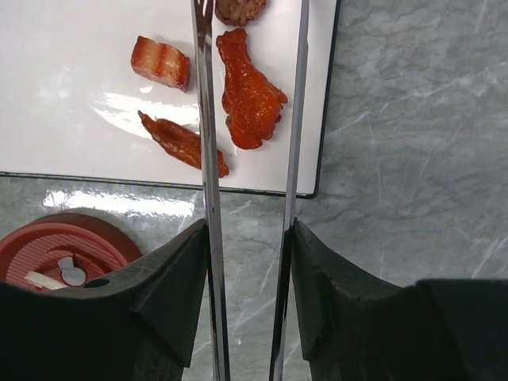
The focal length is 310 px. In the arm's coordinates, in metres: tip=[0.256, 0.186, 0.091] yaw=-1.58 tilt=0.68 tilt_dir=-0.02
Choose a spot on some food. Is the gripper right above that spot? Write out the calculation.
Food: at (252, 102)
Going straight down, the gripper lands at: (252, 197)
Error right in the image ~ 0.001 m
Error up in the image ~ 0.061 m
Image right, in the arm's axes = (cos(yaw), sin(yaw)) = (cos(-1.58), sin(-1.58)) = (-0.009, -1.000)
Image up, in the arm's axes = (-sin(yaw), cos(yaw)) = (1.000, -0.009)
Move = error right * image right + error up * image up = 0.001 * (-0.009, -1.000) + 0.061 * (1.000, -0.009) = (0.061, -0.002) m
Target = tip + move = (0.256, 0.186) + (0.061, -0.002) = (0.317, 0.184) m
Distance to move = sqrt(0.061**2 + (-0.002)**2) = 0.061 m
Lined up (within 0.02 m)? 0.061 >= 0.02, so no
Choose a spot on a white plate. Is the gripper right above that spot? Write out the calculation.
White plate: at (73, 93)
Going straight down, the gripper lands at: (252, 197)
Error right in the image ~ -0.115 m
Error up in the image ~ 0.070 m
Image right, in the arm's axes = (cos(yaw), sin(yaw)) = (cos(-1.58), sin(-1.58)) = (-0.009, -1.000)
Image up, in the arm's axes = (-sin(yaw), cos(yaw)) = (1.000, -0.009)
Move = error right * image right + error up * image up = -0.115 * (-0.009, -1.000) + 0.070 * (1.000, -0.009) = (0.071, 0.114) m
Target = tip + move = (0.256, 0.186) + (0.071, 0.114) = (0.327, 0.300) m
Distance to move = sqrt(0.071**2 + 0.114**2) = 0.134 m
Lined up (within 0.02 m)? 0.134 >= 0.02, so no
